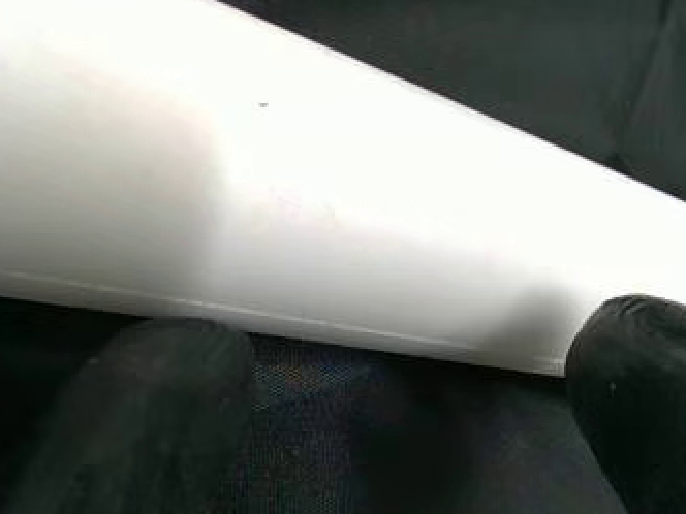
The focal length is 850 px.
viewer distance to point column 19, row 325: 9 centimetres
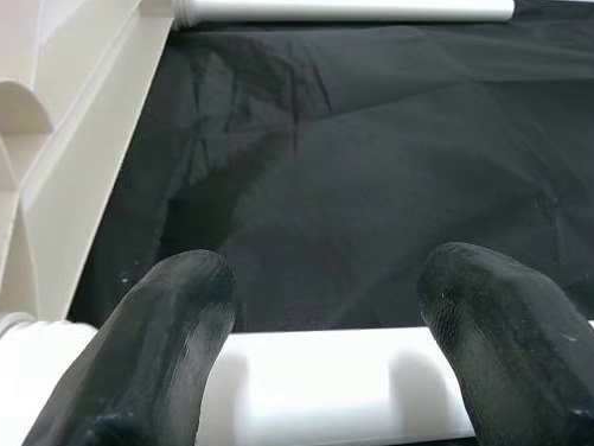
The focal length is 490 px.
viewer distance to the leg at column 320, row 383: 14 centimetres
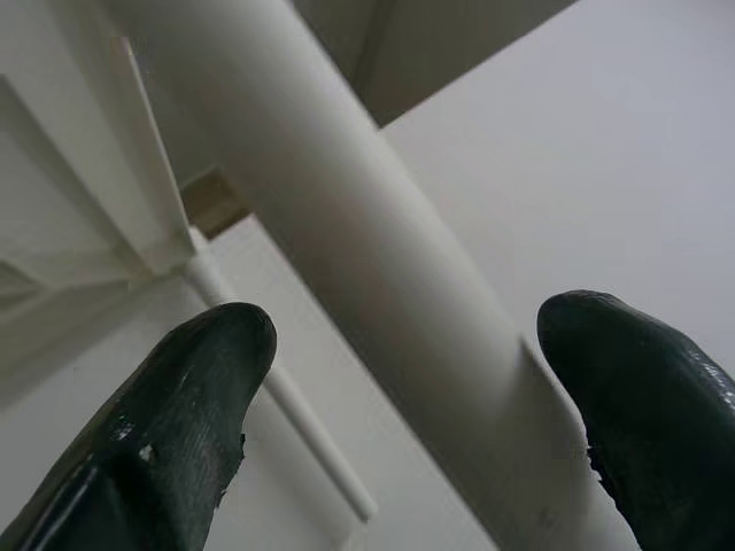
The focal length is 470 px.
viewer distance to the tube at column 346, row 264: 8 centimetres
